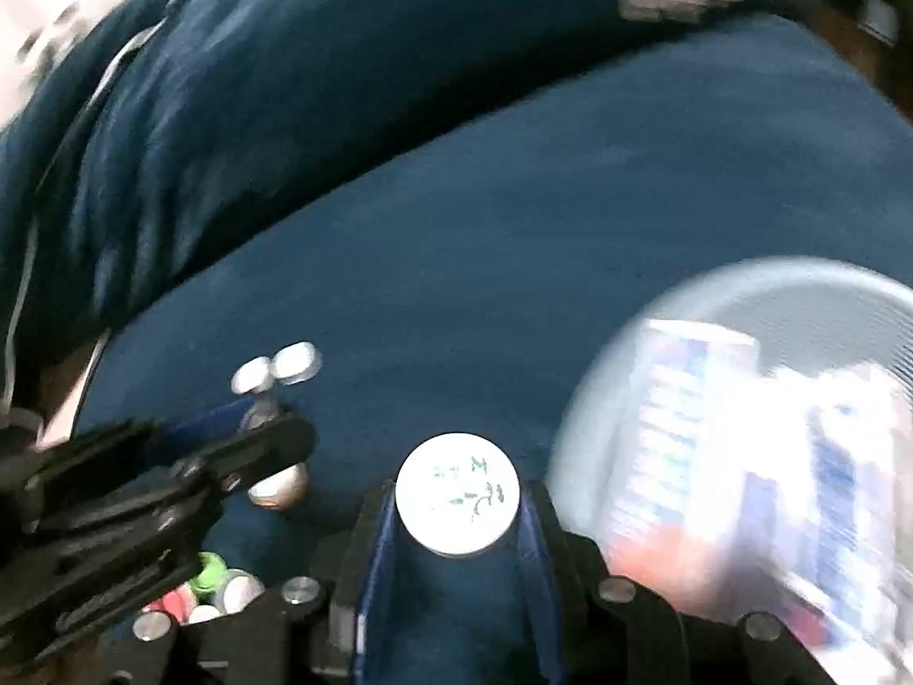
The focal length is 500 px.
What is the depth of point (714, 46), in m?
0.453
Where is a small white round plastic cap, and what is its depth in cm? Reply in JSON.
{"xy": [456, 486], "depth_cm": 11.4}
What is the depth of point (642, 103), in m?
0.436
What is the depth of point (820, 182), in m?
0.321
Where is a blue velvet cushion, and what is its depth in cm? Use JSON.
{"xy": [460, 282], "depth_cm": 38.8}
